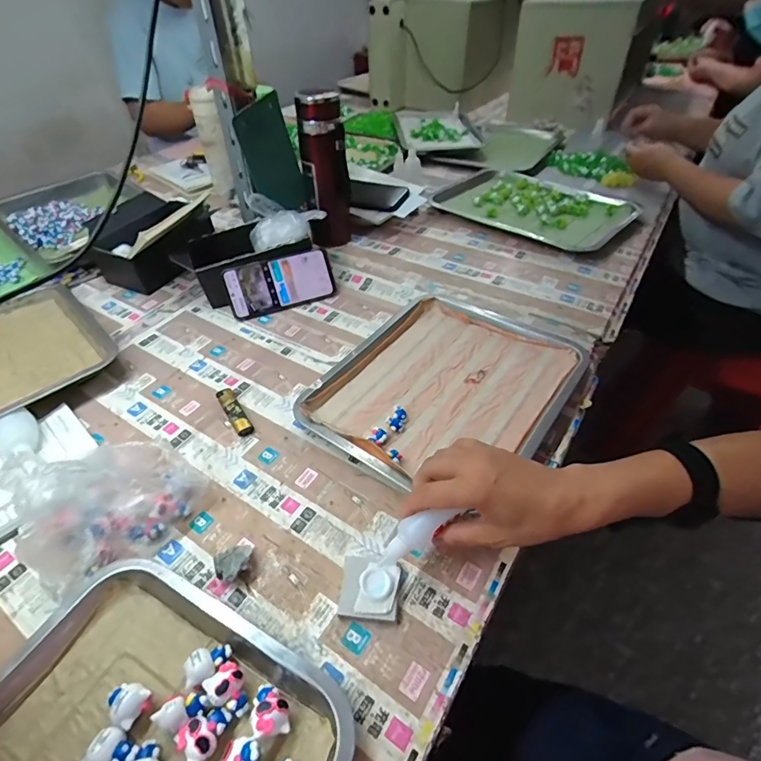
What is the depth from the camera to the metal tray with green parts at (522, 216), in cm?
83.4
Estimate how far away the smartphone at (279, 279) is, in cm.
69.9
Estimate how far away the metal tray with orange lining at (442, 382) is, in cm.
56.4
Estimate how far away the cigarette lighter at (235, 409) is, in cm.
54.8
